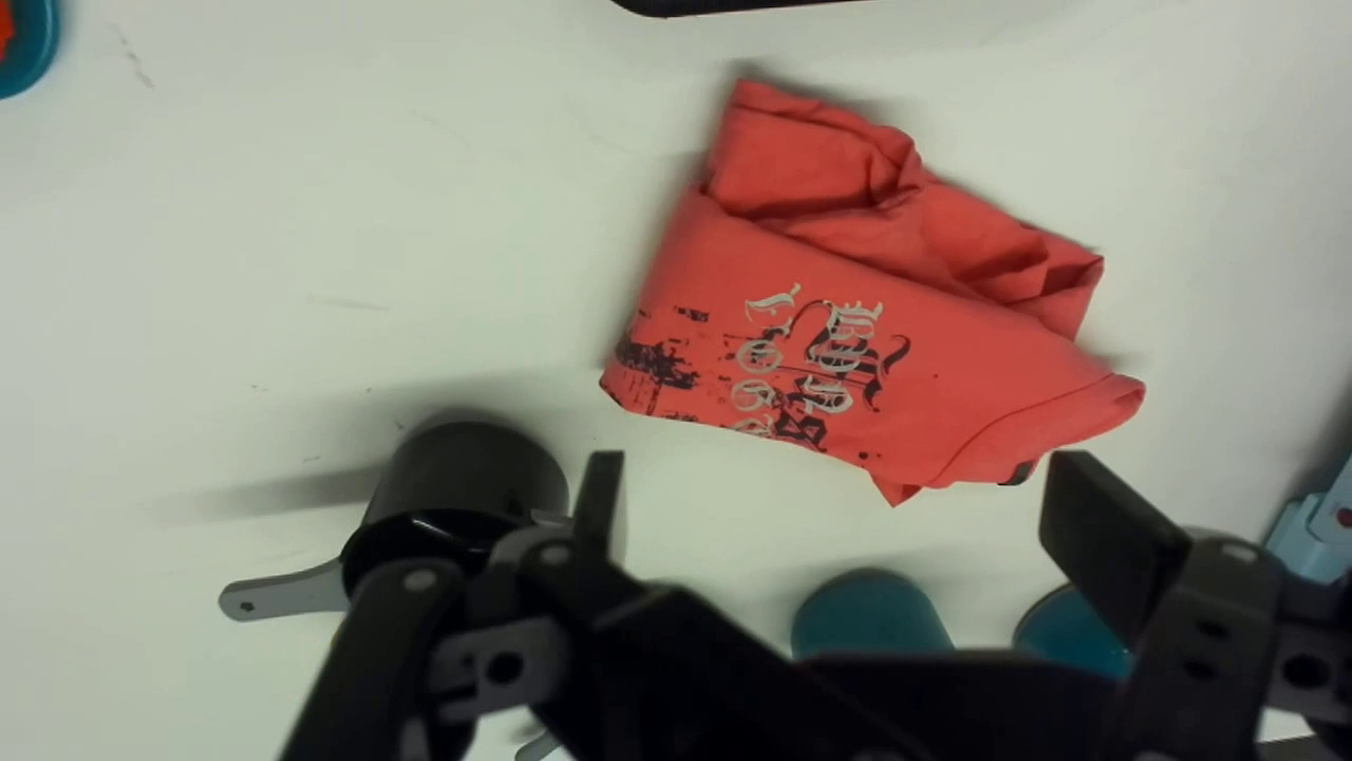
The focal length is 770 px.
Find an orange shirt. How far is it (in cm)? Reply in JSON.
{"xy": [857, 323], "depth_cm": 38.7}
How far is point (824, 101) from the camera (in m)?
0.37
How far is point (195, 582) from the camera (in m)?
0.50
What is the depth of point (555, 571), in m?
0.11
